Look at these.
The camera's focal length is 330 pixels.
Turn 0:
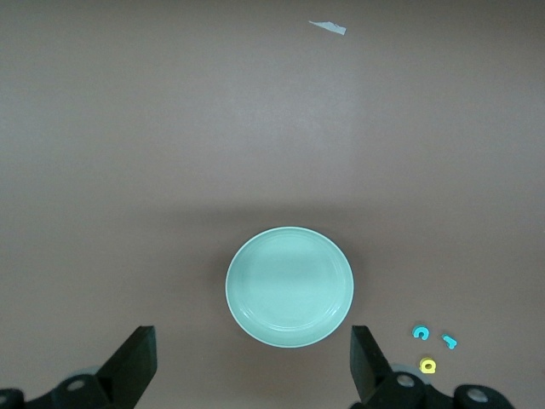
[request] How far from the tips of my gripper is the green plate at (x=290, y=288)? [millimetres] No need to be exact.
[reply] 375mm.
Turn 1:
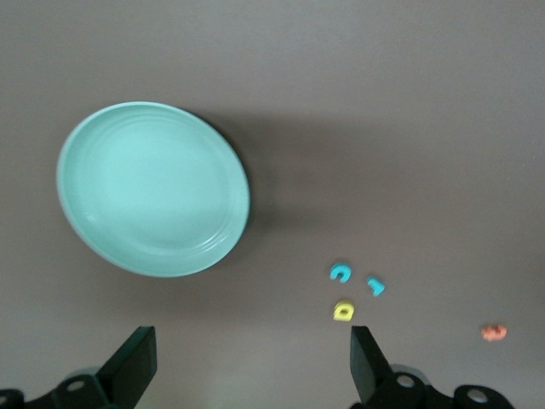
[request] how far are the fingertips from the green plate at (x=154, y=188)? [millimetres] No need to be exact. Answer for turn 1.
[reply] 252mm.
